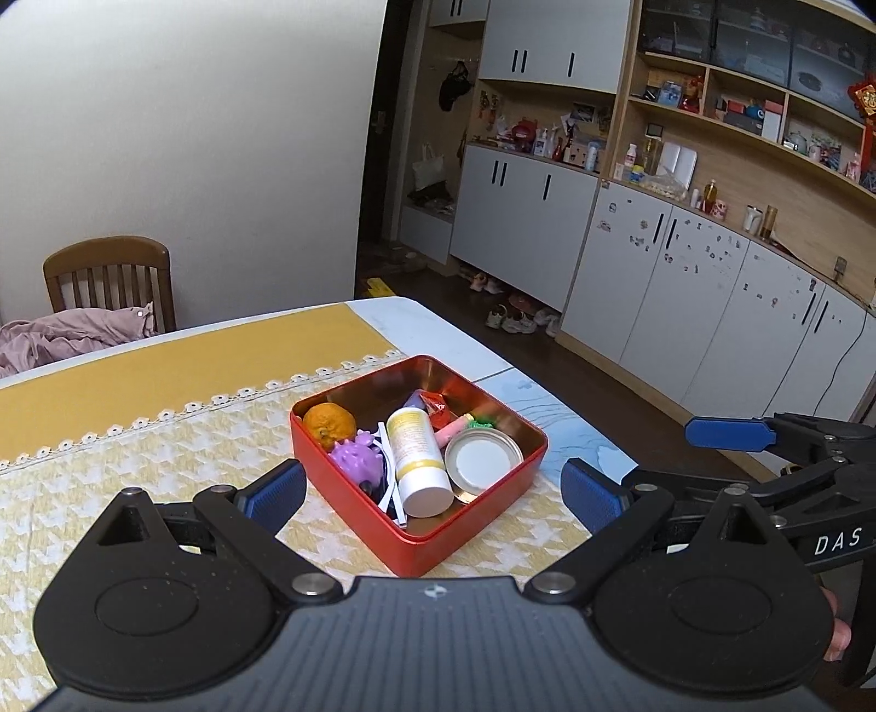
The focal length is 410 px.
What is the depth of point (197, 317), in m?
1.176
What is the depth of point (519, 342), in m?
2.250
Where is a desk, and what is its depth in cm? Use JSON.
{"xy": [163, 373], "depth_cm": 45.9}
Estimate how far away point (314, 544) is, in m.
0.317
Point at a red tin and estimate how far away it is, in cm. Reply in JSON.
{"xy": [466, 526], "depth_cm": 31.8}
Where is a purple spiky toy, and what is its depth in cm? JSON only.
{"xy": [359, 459], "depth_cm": 33.5}
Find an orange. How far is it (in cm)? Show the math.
Position in the image: (328, 423)
Edge pixels: (314, 439), (346, 409)
Size in pixels = sqrt((346 - 314)^2 + (439 - 409)^2) = 44 px
True size: about 4.1 cm
Distance = focal length * true size / size in pixels = 410 * 4.1 / 44 = 38.2 cm
